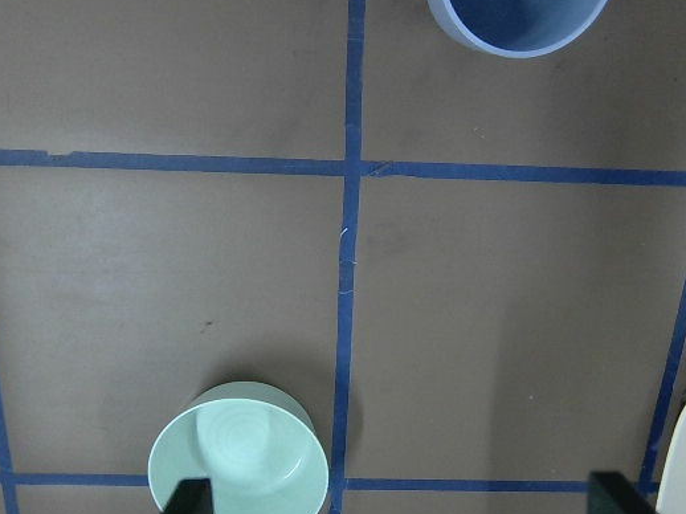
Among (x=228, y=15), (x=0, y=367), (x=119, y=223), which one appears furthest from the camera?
(x=0, y=367)

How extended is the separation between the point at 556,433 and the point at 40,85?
1.390 feet

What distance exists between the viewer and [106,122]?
0.38m

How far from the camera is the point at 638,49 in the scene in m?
0.38

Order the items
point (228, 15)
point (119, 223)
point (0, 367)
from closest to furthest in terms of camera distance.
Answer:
point (228, 15) < point (119, 223) < point (0, 367)

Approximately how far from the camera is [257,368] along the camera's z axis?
0.43m

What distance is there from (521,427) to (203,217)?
27.4 cm

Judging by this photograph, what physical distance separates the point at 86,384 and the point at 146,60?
0.744 feet

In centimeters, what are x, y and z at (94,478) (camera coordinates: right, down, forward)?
(-18.6, 16.6, 45.8)

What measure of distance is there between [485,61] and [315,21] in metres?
0.10

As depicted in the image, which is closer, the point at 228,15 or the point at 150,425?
the point at 228,15

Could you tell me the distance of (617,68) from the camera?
37.8 centimetres

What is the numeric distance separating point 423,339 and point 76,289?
239 mm

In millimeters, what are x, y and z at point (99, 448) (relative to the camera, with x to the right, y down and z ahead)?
(-178, 141, 450)

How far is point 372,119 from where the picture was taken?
1.263 ft

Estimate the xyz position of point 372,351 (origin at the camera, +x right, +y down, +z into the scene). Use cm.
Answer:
(2.1, 6.7, 43.2)

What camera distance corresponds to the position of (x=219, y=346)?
0.43 meters

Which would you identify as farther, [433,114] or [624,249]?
[624,249]

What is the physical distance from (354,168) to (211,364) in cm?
17.0

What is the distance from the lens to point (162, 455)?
414 mm

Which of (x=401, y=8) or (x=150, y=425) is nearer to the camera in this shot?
(x=401, y=8)

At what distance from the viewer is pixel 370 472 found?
1.513ft

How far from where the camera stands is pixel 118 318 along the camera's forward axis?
42.1 cm
